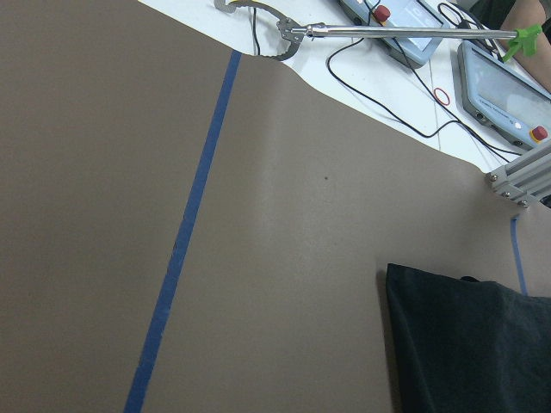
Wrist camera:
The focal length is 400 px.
Q: For point (x=421, y=58) and point (x=528, y=43), whose distance to the camera is larger?
[a] point (x=421, y=58)
[b] point (x=528, y=43)
A: b
Q: Work out how far point (x=528, y=43) is from point (x=21, y=17).
[a] 103.7 centimeters
[b] 172.9 centimeters
[c] 288.3 centimeters
A: a
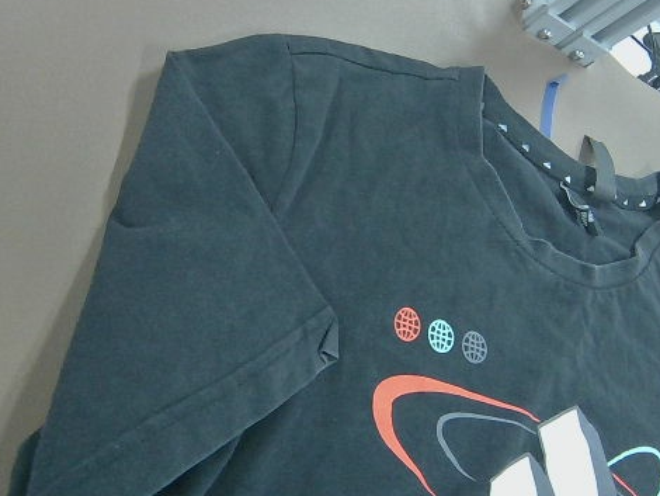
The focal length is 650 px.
Q: For point (x=315, y=335) and point (x=511, y=204), whose distance to the camera is larger?
[a] point (x=511, y=204)
[b] point (x=315, y=335)
A: a
Q: Work out how far point (x=434, y=215) is from point (x=511, y=204).
[a] 6.4 centimeters
[b] 4.4 centimeters
A: a
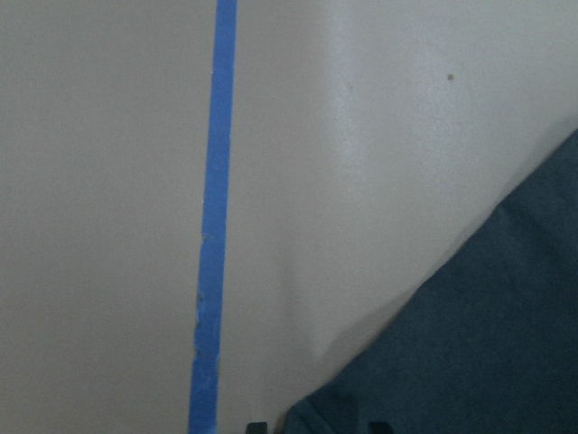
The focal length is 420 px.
Q: Work out how far point (x=222, y=170) is from point (x=113, y=107).
[a] 5.5 centimeters
[b] 8.6 centimeters
A: a
